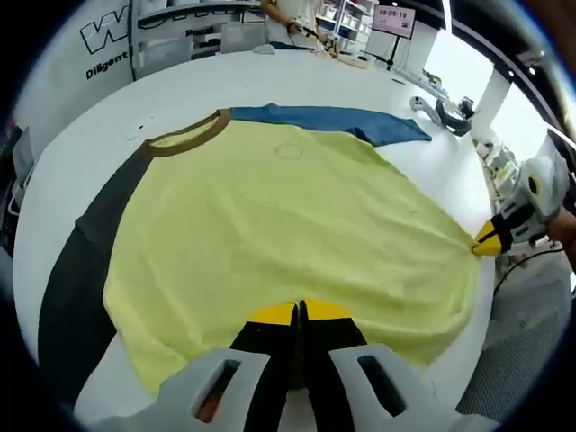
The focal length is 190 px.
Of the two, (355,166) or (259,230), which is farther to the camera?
(355,166)

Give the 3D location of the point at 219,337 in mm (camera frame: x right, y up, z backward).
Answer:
(-47, -78, -97)

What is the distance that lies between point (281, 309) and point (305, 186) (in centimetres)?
11.6

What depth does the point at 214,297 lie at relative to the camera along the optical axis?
112 millimetres

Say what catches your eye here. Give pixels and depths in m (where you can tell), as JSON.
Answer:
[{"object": "round white table", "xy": [360, 80], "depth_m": 0.531}, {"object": "pale yellow long-sleeved shirt", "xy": [288, 224], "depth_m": 0.154}, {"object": "person", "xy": [288, 14]}]

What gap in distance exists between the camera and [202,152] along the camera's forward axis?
0.616 feet

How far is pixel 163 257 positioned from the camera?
0.119m

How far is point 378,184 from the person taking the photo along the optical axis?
0.200 meters

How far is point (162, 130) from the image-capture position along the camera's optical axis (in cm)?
21.2

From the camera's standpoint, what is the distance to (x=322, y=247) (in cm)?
14.7

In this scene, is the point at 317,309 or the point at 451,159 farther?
the point at 451,159

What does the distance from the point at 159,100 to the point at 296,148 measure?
1.118ft

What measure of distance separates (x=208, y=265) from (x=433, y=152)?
0.428 metres

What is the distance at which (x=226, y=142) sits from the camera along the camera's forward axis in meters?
0.202

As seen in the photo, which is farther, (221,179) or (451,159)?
(451,159)

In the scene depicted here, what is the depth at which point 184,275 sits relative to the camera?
11.6cm

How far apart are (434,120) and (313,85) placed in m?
0.437

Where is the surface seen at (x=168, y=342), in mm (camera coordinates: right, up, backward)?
(-82, -84, -85)
